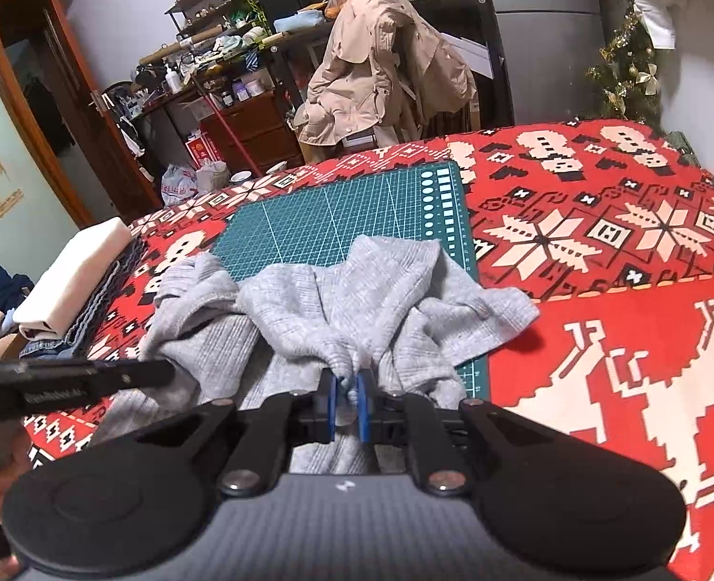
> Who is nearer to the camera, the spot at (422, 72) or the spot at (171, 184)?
The spot at (422, 72).
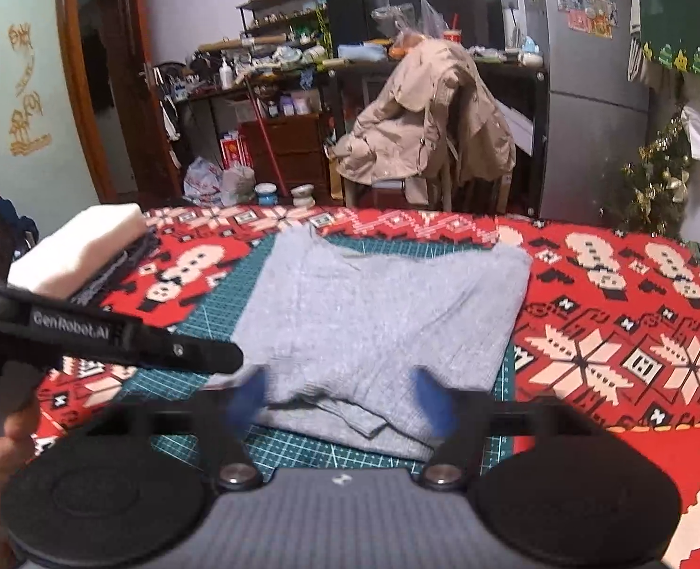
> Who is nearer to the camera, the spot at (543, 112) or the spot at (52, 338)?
The spot at (52, 338).
